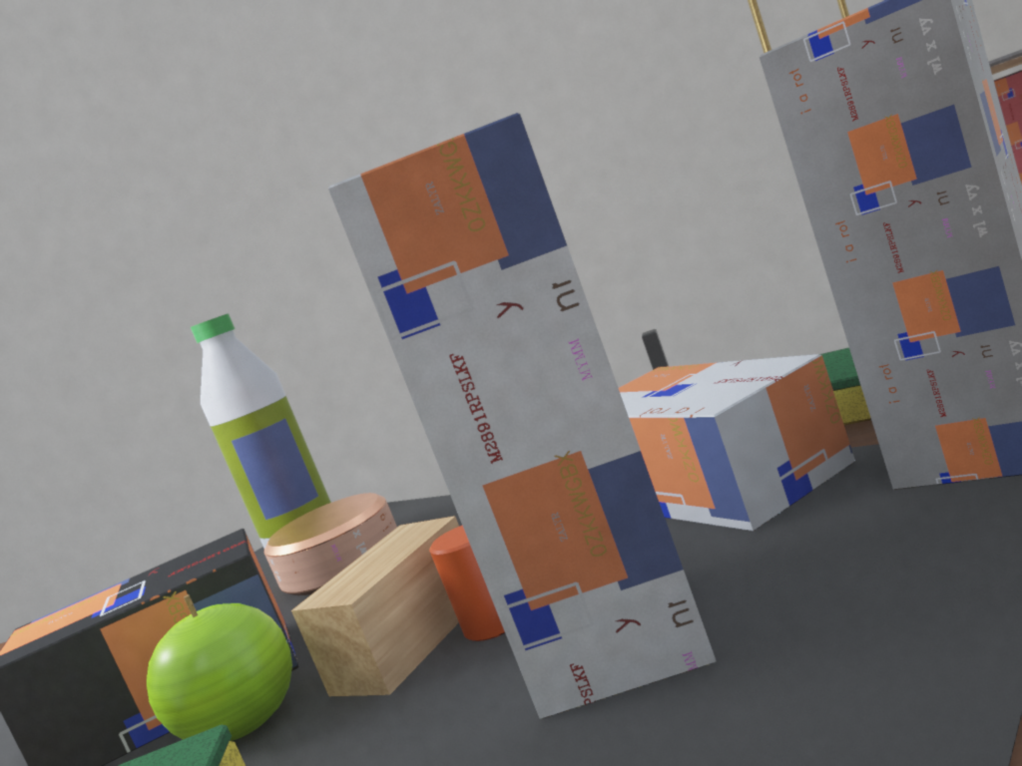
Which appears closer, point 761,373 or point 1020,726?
point 1020,726

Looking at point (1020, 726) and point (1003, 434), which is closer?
point (1020, 726)

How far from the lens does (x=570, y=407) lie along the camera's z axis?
29.4 cm

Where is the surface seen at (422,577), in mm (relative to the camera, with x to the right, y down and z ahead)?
(-42, 92, 411)

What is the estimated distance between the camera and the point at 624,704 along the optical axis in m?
0.30

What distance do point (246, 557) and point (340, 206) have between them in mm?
220

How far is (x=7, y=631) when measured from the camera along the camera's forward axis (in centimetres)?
386.6

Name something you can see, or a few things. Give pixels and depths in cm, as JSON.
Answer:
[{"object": "can", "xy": [326, 542], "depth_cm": 53.9}]

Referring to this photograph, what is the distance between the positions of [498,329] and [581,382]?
3.3cm

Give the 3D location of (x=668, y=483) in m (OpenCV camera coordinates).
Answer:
(0.080, 0.051, 0.443)

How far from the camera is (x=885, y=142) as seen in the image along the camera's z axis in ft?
1.13

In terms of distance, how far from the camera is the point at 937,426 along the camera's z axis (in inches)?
14.61

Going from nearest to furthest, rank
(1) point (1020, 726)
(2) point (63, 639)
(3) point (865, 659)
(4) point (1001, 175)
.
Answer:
1. (1) point (1020, 726)
2. (3) point (865, 659)
3. (4) point (1001, 175)
4. (2) point (63, 639)

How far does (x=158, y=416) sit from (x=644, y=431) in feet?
11.72

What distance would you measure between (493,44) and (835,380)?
123.69 inches

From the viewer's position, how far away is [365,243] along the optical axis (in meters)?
0.29

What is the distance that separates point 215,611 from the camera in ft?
1.28

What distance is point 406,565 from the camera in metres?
0.40
